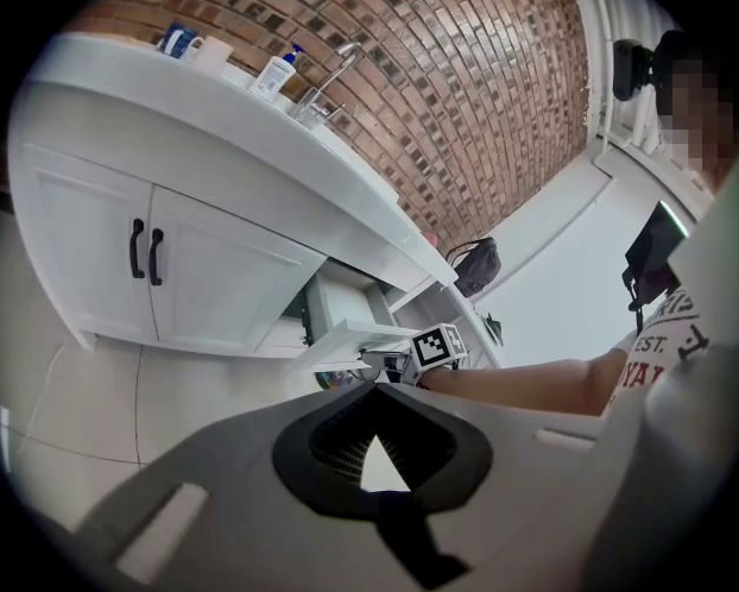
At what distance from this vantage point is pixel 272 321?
43.5 cm

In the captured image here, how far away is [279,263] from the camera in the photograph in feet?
1.002

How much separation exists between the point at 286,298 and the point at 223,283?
0.453 ft

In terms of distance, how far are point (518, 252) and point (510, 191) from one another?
497 mm

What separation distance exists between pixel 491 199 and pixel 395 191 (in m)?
0.837

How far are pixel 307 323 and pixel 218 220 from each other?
249 mm

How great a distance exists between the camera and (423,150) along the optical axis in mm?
661

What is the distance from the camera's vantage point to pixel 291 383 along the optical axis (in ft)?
2.475

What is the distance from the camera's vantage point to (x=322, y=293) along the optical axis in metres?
0.366

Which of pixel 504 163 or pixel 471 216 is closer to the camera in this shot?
pixel 504 163

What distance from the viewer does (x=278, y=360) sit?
2.535ft

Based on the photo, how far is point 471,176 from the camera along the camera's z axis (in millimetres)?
851

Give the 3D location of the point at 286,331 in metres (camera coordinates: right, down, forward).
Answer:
(-0.244, 0.104, 0.498)

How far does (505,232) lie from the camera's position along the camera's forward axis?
4.292 feet

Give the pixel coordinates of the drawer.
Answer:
[346, 338]

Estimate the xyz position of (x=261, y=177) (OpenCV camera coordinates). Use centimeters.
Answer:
(-13.8, -15.1, 18.4)

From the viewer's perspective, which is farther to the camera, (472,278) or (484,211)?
(484,211)

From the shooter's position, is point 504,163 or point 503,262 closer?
point 504,163
